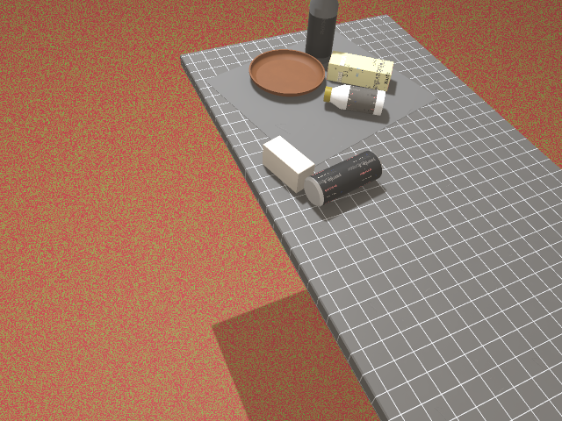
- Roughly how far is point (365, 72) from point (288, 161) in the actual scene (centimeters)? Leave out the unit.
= 33.0
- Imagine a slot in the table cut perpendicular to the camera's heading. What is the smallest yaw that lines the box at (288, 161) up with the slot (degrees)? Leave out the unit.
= 49
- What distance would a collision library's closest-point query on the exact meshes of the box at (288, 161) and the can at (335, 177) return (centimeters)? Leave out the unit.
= 0.5
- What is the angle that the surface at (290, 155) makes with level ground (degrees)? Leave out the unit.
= 0
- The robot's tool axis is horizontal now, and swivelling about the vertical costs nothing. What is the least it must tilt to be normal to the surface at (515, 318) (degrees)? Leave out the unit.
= 90
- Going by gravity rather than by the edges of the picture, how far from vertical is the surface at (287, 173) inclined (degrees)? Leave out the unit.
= 0
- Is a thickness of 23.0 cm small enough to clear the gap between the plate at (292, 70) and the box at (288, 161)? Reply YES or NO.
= NO
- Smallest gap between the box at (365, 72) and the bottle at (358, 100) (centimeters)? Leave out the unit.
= 5.3
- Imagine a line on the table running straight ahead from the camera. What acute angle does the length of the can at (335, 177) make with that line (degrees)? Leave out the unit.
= 53
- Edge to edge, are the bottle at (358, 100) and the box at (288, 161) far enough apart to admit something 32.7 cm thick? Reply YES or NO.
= NO
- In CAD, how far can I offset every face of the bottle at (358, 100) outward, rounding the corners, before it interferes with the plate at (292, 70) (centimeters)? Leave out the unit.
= 2.1
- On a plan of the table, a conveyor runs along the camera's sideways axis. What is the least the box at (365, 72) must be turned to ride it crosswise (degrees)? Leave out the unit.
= 79
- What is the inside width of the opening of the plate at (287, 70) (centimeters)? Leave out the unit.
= 15.5
